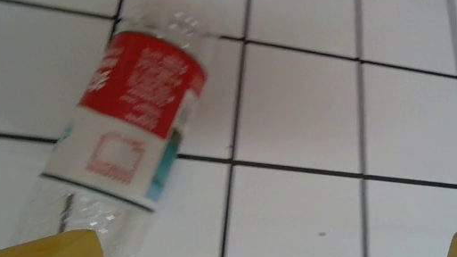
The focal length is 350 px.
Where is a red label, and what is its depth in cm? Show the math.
Position in the image: (143, 77)
Edges: (99, 64), (183, 97)
Span in pixels = √((183 − 99)² + (97 − 64)²) = 90 px
Physical span ≈ 5.1 cm
Depth = focal length × physical span / span in pixels = 350 × 5.1 / 90 = 19.8 cm
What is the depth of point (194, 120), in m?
0.254
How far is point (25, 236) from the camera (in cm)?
20.8
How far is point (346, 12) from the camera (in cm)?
31.7
